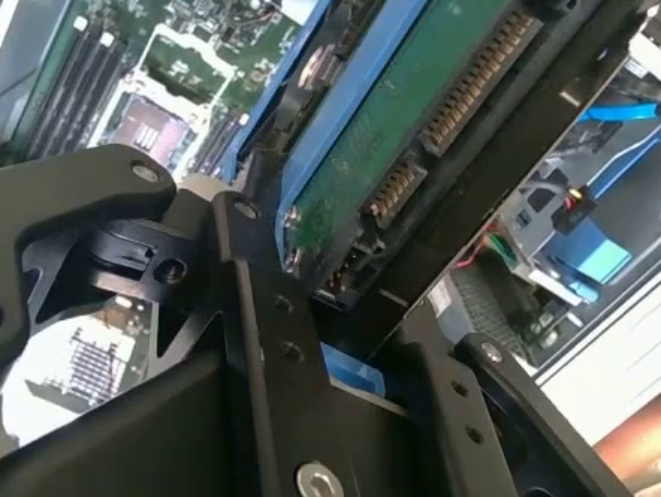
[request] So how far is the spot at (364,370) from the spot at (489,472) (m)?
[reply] 0.03
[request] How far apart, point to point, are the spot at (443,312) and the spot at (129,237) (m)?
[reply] 0.36
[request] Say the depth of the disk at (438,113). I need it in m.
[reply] 0.10
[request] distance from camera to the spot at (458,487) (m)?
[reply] 0.08
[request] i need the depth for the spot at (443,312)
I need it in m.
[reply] 0.44
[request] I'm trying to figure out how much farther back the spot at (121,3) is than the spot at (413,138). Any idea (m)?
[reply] 0.32
